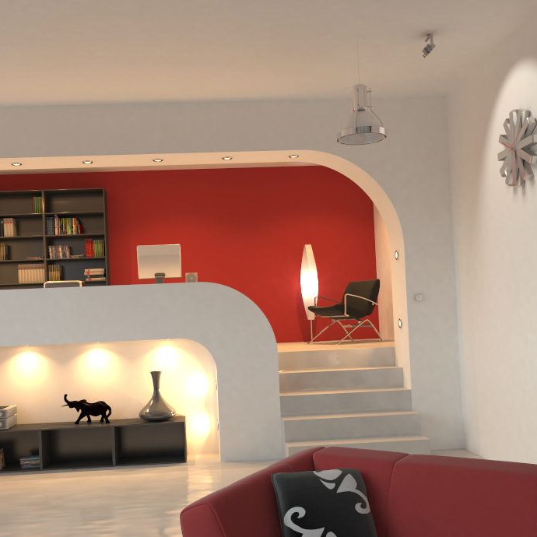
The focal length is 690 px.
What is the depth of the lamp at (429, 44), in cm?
533.7
